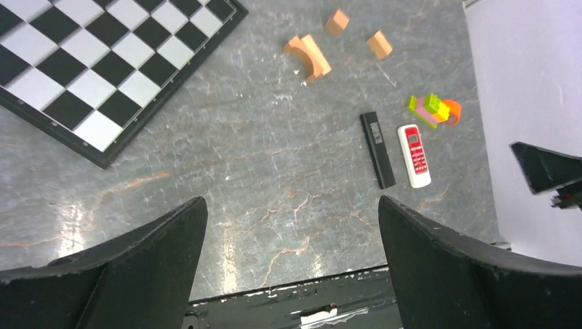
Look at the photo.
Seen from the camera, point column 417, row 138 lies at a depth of 63.3 centimeters.
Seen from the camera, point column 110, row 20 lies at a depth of 36.3 centimeters.
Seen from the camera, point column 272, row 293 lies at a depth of 43.5 centimeters.
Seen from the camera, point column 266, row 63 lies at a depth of 49.1 centimeters.
